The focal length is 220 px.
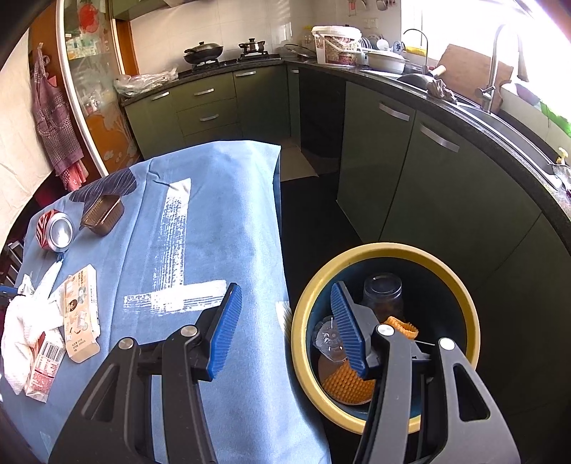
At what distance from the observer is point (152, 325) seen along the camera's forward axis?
0.165 meters

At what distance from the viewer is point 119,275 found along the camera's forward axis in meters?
0.202

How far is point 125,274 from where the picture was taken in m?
0.202

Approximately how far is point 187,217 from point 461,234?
22.44 inches

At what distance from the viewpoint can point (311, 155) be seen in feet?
4.621

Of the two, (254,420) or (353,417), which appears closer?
(254,420)

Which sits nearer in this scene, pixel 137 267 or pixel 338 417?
pixel 338 417

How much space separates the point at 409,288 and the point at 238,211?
0.830 feet

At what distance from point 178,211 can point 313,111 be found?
1.145 metres

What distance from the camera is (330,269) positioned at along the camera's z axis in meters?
0.246

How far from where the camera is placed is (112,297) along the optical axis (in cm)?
18.3

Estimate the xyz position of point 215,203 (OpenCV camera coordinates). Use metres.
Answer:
(-0.083, -0.038, 0.262)

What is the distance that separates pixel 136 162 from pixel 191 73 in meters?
0.839

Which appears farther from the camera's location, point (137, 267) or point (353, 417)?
point (137, 267)

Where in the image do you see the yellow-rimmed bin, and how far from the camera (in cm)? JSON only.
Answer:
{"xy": [303, 303], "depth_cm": 22.0}

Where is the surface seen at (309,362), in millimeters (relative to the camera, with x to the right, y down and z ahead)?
(25, 122, 185)

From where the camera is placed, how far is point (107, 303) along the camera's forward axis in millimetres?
178

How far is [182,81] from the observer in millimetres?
1171
